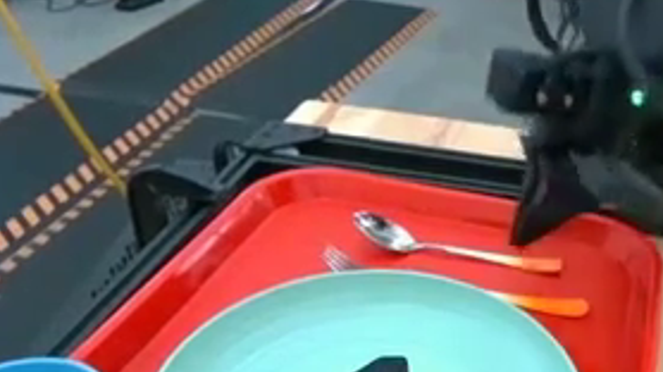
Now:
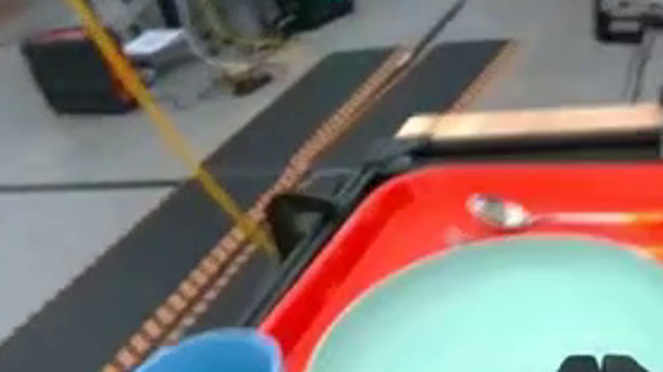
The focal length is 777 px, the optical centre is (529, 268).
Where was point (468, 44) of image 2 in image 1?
[382, 5]
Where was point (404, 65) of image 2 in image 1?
[310, 13]
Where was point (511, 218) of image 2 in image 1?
[396, 239]
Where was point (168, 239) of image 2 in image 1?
[15, 156]
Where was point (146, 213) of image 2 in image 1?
out of view
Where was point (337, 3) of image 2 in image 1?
out of view
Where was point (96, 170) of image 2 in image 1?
out of view
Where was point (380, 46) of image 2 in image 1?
out of view
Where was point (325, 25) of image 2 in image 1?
out of view
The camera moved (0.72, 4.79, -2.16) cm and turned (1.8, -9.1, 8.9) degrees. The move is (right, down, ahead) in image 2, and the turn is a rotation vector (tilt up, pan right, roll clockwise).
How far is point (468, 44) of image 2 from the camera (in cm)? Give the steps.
Match in image 1: (382, 5)
Lens distortion: small
Without the rotation = (382, 5) rotated by (-1.8, 9.1, -8.9) degrees = (472, 53)
Disparity in y = 53 − 44 = 9 px, too small to triangulate
Estimated depth ≈ 384.3 cm
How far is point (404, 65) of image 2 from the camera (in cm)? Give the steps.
Match in image 1: (310, 13)
Lens distortion: small
Without the rotation = (310, 13) rotated by (-1.8, 9.1, -8.9) degrees = (406, 74)
Disparity in y = 74 − 65 = 9 px, too small to triangulate
Estimated depth ≈ 373.8 cm
